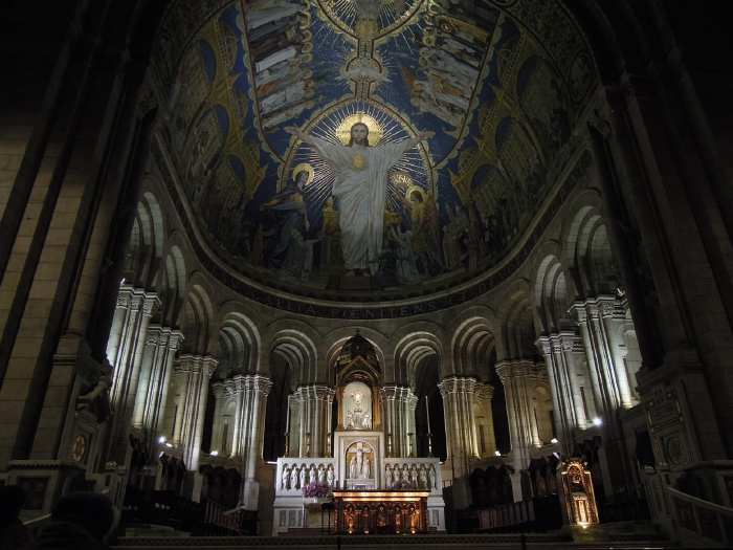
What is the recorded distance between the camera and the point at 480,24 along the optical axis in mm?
18281

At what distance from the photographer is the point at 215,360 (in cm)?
2064

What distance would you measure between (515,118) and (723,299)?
11.3m

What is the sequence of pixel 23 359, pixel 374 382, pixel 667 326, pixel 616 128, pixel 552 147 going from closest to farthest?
pixel 23 359, pixel 667 326, pixel 616 128, pixel 552 147, pixel 374 382

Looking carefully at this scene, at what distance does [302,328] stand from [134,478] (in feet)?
33.1

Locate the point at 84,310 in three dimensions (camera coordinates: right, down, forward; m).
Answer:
(-5.03, 0.63, 9.66)

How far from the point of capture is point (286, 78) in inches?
811

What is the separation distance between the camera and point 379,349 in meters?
24.4

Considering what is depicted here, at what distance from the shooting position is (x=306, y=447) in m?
22.2

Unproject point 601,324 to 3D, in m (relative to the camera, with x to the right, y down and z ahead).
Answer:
(7.09, 1.48, 16.36)

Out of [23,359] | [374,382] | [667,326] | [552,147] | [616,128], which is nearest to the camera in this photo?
[23,359]

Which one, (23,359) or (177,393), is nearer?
(23,359)

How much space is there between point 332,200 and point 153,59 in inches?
467

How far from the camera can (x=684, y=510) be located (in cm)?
798

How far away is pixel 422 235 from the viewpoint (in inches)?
1000

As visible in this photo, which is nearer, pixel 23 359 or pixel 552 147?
pixel 23 359

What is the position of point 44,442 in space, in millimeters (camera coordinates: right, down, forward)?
(-5032, 2618, 8477)

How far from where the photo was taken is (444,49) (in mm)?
19828

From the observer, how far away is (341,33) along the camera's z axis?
19.9 metres

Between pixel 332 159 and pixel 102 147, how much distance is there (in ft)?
46.3

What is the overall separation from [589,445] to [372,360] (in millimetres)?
8888

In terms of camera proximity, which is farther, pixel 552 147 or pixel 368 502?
pixel 552 147

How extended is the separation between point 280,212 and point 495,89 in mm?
10489
